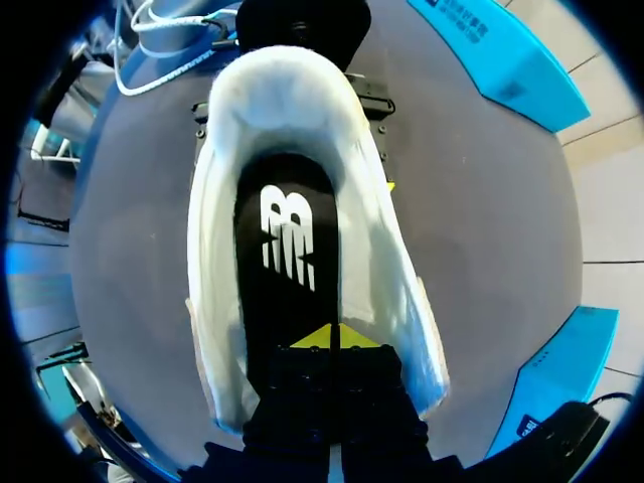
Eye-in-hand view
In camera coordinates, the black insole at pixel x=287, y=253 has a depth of 11 cm.
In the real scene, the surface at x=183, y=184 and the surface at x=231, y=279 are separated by 12 cm, point to point.
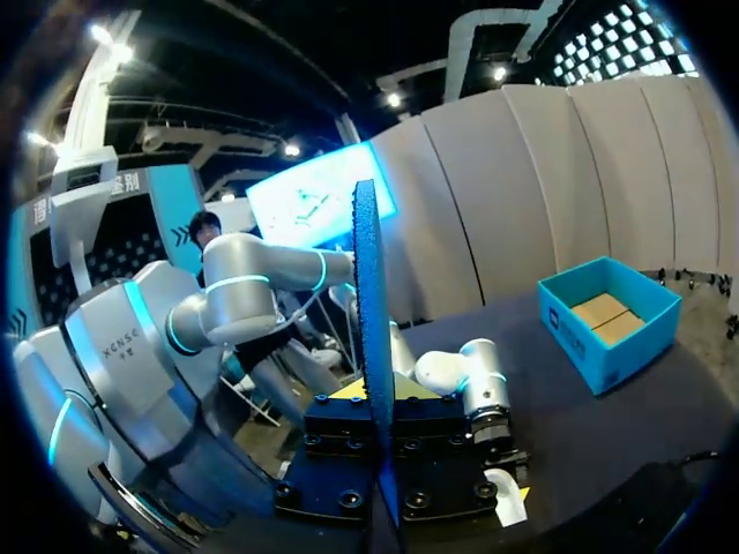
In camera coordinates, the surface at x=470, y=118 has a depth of 140 cm.
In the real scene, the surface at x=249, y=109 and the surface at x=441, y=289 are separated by 419 cm, point to point.
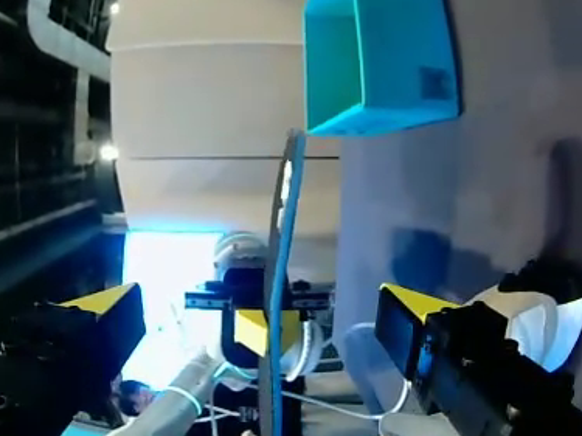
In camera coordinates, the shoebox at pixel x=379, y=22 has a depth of 34 cm.
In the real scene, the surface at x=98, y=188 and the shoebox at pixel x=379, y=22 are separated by 562 cm, point to point.
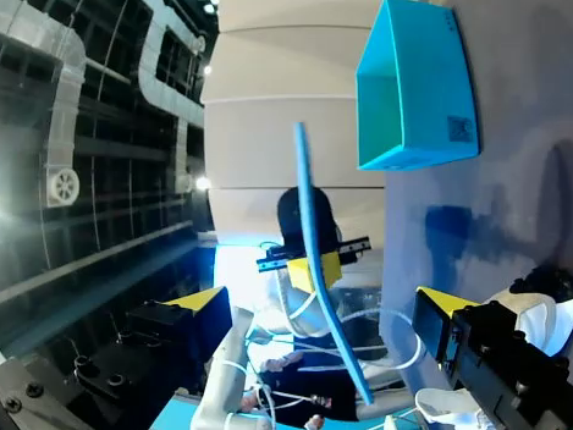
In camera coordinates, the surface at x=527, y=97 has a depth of 19 cm.
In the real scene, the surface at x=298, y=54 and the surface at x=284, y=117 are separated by 55 cm, point to point.
